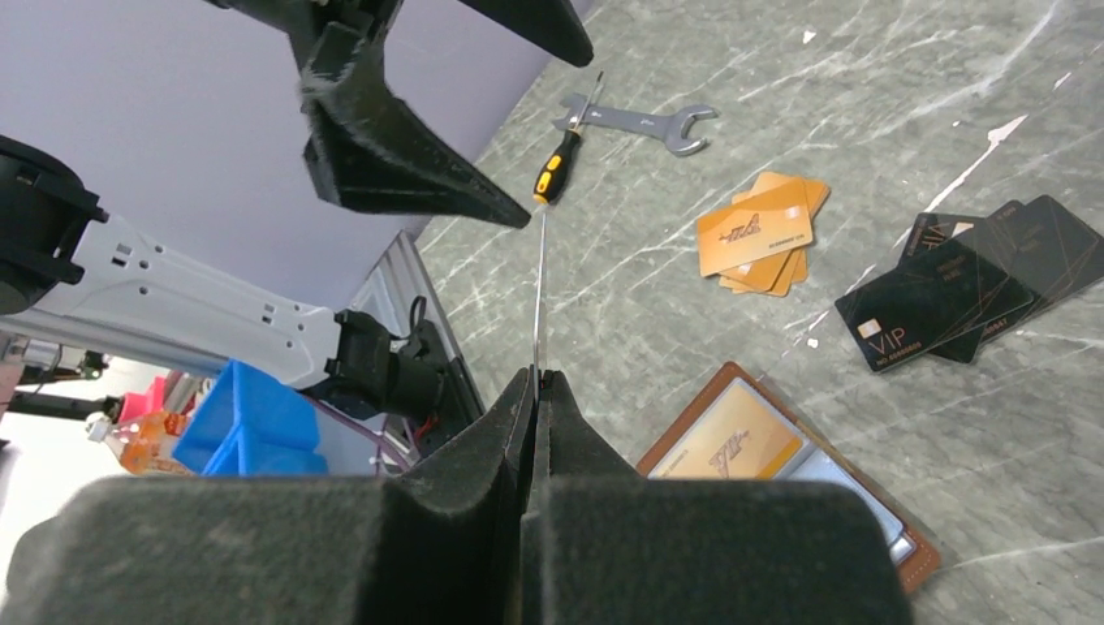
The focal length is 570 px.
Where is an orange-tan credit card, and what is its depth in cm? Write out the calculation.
Pixel: (764, 227)
Opposite edges: (698, 245), (807, 210)
Apparent size = sqrt((807 - 698)**2 + (245 - 210)**2) = 114 px
Actual size ~ 8.3 cm
Depth = focal length * actual size / apparent size = 570 * 8.3 / 114 = 41.5 cm
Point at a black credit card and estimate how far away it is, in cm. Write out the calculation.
Pixel: (948, 289)
Opposite edges: (912, 258), (952, 338)
Apparent size = sqrt((952 - 912)**2 + (338 - 258)**2) = 89 px
Actual size ~ 5.2 cm
Depth = focal length * actual size / apparent size = 570 * 5.2 / 89 = 33.3 cm
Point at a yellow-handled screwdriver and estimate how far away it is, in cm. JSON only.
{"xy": [553, 176], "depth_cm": 58.5}
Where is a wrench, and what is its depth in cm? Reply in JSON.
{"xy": [660, 126], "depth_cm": 52.2}
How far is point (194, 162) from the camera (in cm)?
64.6
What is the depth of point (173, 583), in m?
0.029
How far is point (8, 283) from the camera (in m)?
0.325
